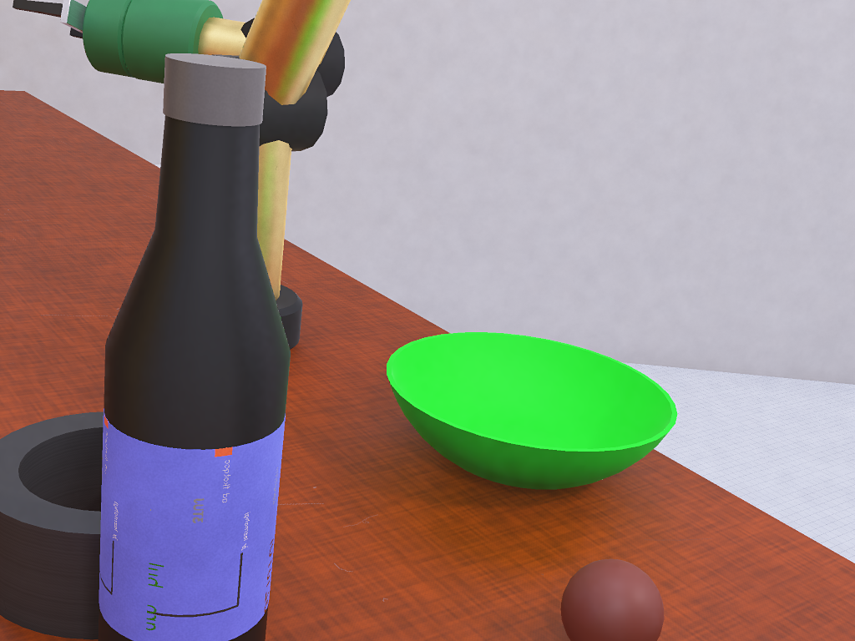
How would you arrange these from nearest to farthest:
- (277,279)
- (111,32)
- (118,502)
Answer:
(118,502), (277,279), (111,32)

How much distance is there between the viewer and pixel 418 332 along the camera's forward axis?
0.784 meters

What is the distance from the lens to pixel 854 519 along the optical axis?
2.477 m

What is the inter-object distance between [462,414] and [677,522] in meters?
0.149

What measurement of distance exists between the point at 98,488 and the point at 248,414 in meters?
0.191

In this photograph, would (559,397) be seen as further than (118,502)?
Yes

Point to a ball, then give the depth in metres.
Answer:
[612, 603], 0.404 metres

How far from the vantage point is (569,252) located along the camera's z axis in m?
3.196

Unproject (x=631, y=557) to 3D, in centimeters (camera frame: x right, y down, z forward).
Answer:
(10.3, 12.0, 50.8)

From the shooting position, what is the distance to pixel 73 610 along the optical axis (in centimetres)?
39.2

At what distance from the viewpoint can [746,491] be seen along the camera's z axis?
100.36 inches

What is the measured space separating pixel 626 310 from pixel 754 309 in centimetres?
42.7

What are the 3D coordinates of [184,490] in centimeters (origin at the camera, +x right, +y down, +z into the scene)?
(-7.7, 5.4, 31.8)

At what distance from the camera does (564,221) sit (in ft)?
10.371

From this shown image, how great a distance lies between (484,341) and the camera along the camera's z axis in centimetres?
65.7

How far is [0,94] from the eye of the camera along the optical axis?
1579 millimetres

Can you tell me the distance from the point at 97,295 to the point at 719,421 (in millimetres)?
2474

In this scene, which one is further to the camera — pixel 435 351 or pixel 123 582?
pixel 435 351
